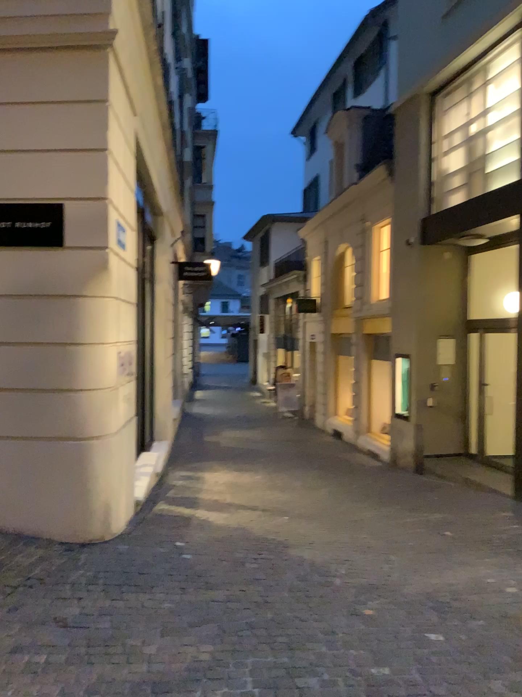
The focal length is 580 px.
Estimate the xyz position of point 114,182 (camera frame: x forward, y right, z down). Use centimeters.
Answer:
(456, -116, -125)

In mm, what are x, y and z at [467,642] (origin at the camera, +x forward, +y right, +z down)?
(3143, 1134, 1645)

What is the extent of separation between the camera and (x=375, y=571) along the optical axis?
4.34m

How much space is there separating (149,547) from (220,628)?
1324 millimetres

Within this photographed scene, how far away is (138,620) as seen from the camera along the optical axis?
3.25 m

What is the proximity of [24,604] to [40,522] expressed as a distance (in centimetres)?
127

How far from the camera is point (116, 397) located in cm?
475

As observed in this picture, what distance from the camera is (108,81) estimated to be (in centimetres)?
455

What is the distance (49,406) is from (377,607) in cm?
287

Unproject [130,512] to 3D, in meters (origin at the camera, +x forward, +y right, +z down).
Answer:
(4.98, -1.12, 1.48)

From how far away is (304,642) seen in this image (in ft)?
10.1

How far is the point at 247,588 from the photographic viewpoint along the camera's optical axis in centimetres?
383

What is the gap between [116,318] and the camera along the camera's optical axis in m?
4.69

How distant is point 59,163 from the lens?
4562 mm

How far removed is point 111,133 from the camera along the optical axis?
4.55 metres

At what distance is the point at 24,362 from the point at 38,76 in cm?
227

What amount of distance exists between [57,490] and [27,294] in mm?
1584
